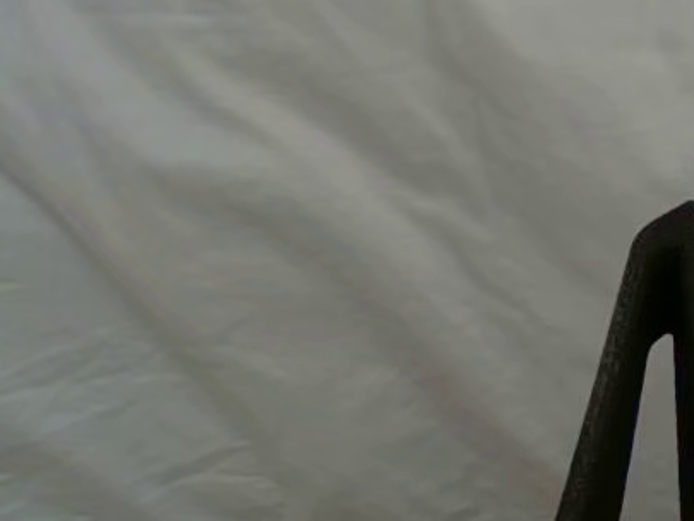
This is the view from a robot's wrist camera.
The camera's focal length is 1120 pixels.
**Could you estimate how far the point at (24, 141) is from the camera? (Unit: millimeters)**
Roughly 551 mm.

**Depth to the point at (108, 263), please. (Unit: millimeters)**
It's about 563 mm away.

**The point at (616, 72) and the point at (14, 410): which is further from the camera?**
The point at (14, 410) is further.

**Could you estimate how far the point at (592, 125) is from the camera? (Unit: millimeters)**
Somewhere near 486 mm.

**What's the distance to the point at (203, 213) from the camera position? (Unit: millimeters)**
Depth: 545 mm.

**Find the real distance, not the image one, between the point at (14, 410) and the point at (24, 141). (Unit: millimeters)**
Roughly 136 mm.

**how far between the point at (203, 213) and the point at (108, 263)
(Unit: millimeters)**
Estimated: 52 mm.

**From the camera, how far is the point at (228, 336)? (Unit: millimeters)**
It's 567 mm away.

